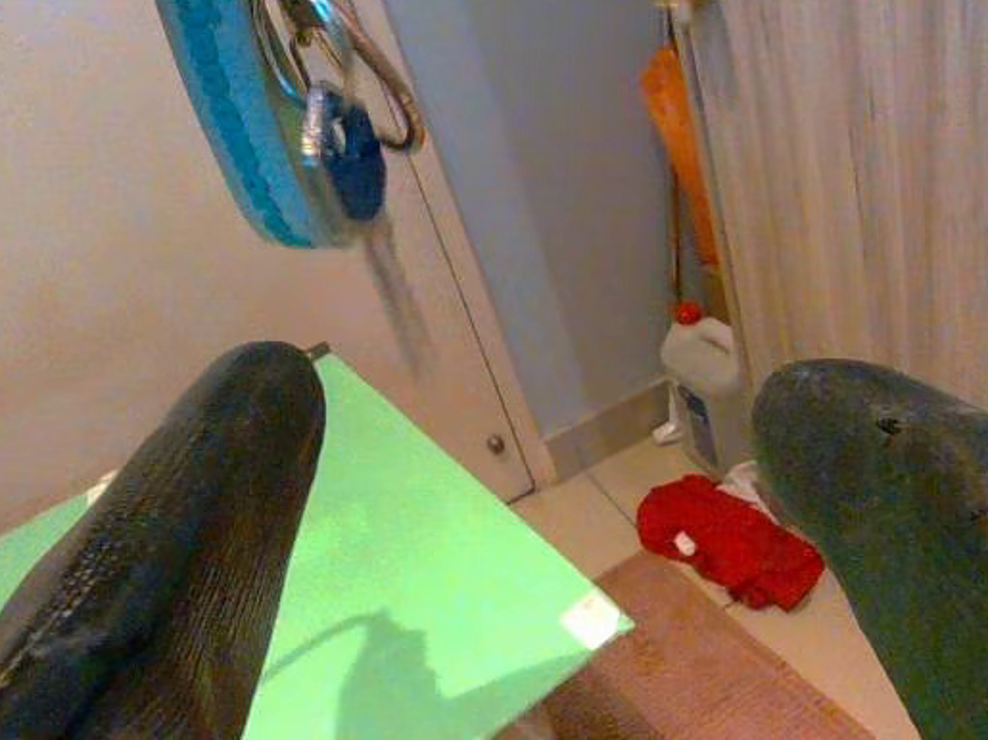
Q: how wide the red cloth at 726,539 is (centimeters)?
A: Best guess: 12.2 centimeters.
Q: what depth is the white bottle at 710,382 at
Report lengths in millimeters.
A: Depth: 1052 millimeters.
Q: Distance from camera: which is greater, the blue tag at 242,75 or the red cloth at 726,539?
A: The more distant is the red cloth.
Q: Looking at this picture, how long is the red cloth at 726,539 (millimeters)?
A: I make the red cloth at 726,539 about 264 millimeters.
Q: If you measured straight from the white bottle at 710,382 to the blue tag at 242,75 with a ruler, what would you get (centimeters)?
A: The distance is about 100.3 centimeters.
